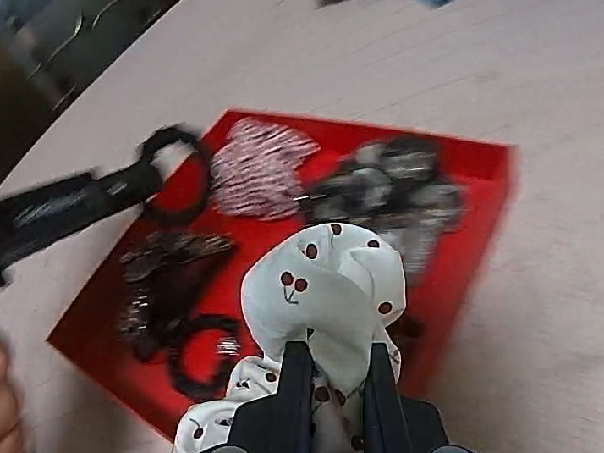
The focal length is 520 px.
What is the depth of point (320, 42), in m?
0.512
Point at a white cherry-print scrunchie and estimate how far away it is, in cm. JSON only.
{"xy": [329, 290], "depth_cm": 12.2}
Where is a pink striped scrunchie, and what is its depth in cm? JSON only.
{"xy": [257, 167], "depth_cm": 35.7}
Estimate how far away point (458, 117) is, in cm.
37.6
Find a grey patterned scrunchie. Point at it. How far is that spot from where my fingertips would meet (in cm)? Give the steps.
Where the fingertips would meet: at (333, 360), depth ≈ 12.9 cm
Grey patterned scrunchie: at (397, 179), depth ≈ 29.1 cm
Forward = object depth - fingertip depth = 29.1 - 12.9 = 16.2 cm
Right of the fingertips ≈ 3.7 cm
Down from the fingertips ≈ -5.8 cm
Distance = √(forward² + right² + down²) = √(16.2² + 3.7² + (-5.8)²) = 17.6 cm
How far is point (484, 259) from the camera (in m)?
0.287
